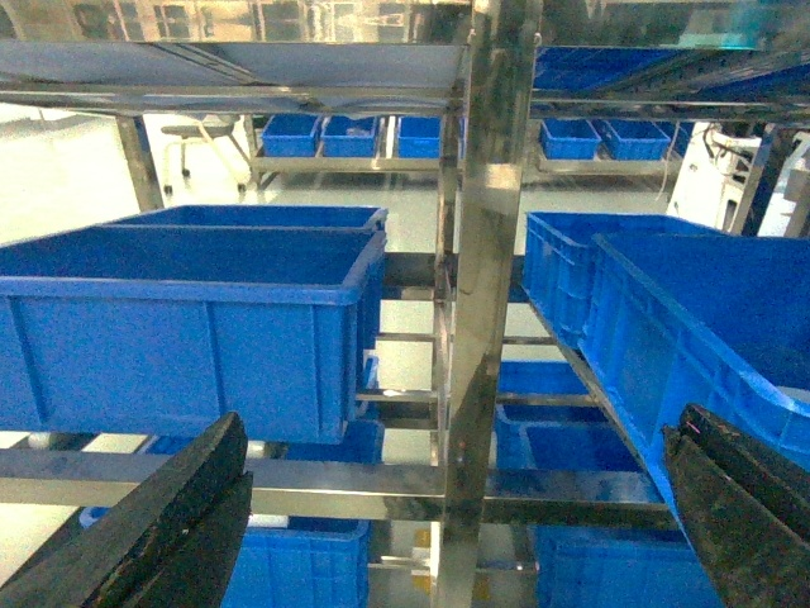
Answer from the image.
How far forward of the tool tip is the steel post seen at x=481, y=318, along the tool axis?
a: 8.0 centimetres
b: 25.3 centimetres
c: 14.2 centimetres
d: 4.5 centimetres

b

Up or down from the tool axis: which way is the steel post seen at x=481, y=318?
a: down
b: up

a

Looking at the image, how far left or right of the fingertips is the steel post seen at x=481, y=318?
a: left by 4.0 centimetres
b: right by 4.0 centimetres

b

